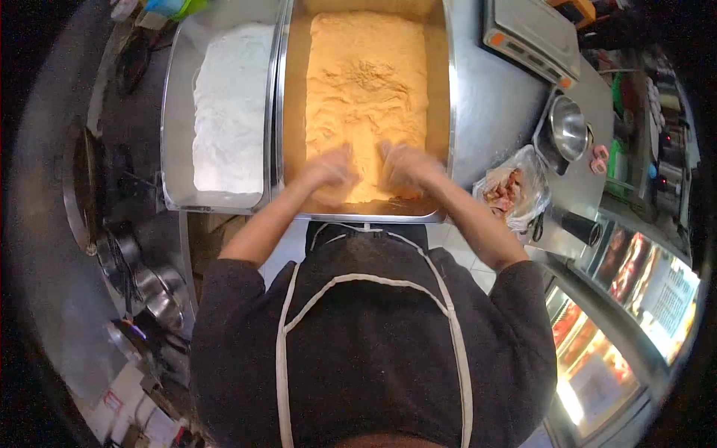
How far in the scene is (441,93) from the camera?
448 millimetres

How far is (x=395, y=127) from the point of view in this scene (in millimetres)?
490

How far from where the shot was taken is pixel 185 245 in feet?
1.977

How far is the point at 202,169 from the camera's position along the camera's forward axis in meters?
0.503

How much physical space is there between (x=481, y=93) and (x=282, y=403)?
28.04 inches

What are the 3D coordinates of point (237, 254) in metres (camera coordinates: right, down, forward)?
(-0.189, 0.052, 0.322)

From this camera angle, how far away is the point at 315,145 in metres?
0.510

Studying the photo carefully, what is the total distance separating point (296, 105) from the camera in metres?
0.457

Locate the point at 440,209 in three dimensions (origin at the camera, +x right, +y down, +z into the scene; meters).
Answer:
(0.150, -0.020, 0.398)

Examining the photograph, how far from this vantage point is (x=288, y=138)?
1.583 feet

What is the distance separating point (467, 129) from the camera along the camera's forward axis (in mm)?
508

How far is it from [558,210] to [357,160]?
70.5cm

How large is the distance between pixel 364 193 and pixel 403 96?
0.243 meters

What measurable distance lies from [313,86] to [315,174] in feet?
0.810

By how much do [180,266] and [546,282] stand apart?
204.4 cm

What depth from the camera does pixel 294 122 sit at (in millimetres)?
469

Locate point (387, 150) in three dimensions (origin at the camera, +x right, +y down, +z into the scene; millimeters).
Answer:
(62, -148, 464)
